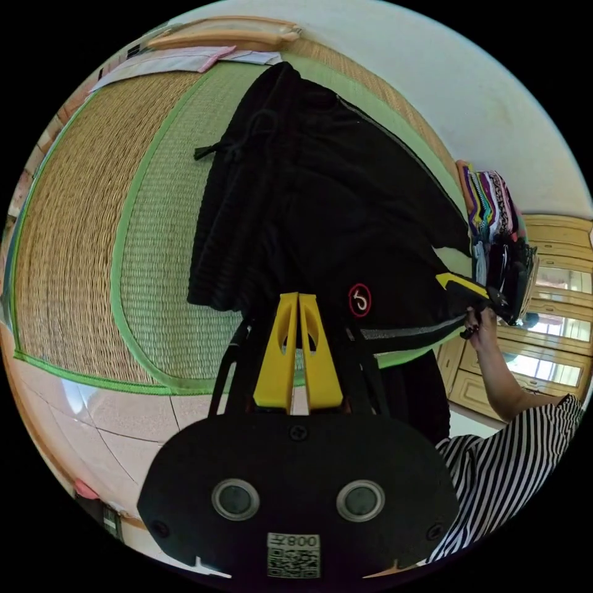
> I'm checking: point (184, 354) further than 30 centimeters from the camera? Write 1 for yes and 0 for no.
0
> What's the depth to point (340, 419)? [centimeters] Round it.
About 5 centimeters from the camera.
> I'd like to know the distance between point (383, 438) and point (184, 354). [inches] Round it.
It comes to 8 inches.
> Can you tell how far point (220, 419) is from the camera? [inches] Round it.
2 inches from the camera.
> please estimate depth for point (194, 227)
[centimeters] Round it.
17 centimeters.
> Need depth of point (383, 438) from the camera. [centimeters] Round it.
Around 4 centimeters.
